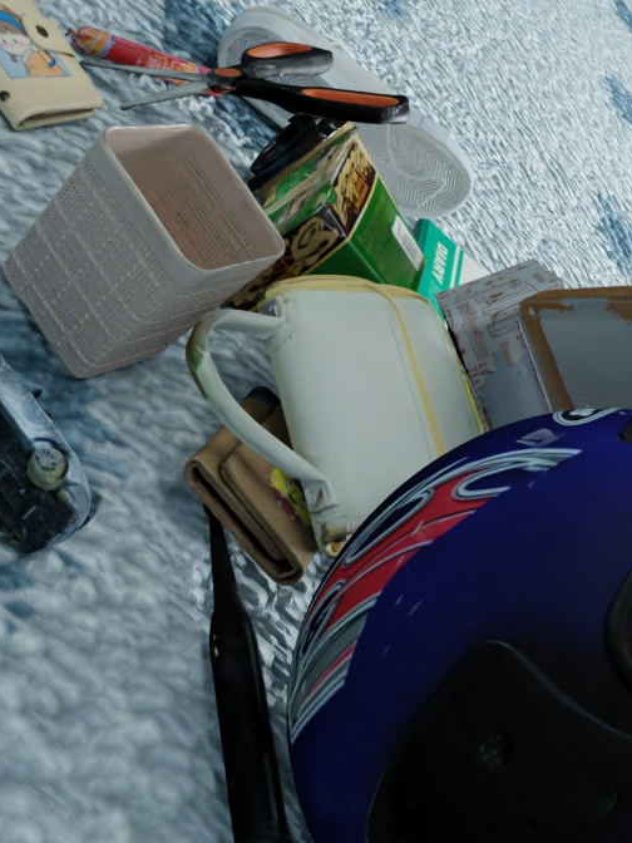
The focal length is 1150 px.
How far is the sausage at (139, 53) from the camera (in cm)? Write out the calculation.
Edges: (70, 30), (205, 75)
Real size across the view ≈ 10.4 cm
Size in pixels = sqrt((205 - 70)^2 + (75 - 30)^2) = 142 px
Depth = focal length * real size / size in pixels = 1150 * 10.4 / 142 = 84.2 cm
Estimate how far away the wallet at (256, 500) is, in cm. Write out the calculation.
Edges: (212, 434), (317, 551)
Real size across the view ≈ 8.8 cm
Size in pixels = sqrt((317 - 212)^2 + (551 - 434)^2) = 157 px
Depth = focal length * real size / size in pixels = 1150 * 8.8 / 157 = 64.5 cm
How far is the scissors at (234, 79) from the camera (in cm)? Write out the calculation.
Edges: (124, 103), (407, 120)
Real size across the view ≈ 19.6 cm
Size in pixels = sqrt((407 - 124)^2 + (120 - 103)^2) = 284 px
Depth = focal length * real size / size in pixels = 1150 * 19.6 / 284 = 79.4 cm
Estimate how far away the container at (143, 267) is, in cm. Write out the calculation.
Edges: (32, 321), (229, 162)
Real size across the view ≈ 13.5 cm
Size in pixels = sqrt((229 - 32)^2 + (321 - 162)^2) = 253 px
Depth = focal length * real size / size in pixels = 1150 * 13.5 / 253 = 61.4 cm
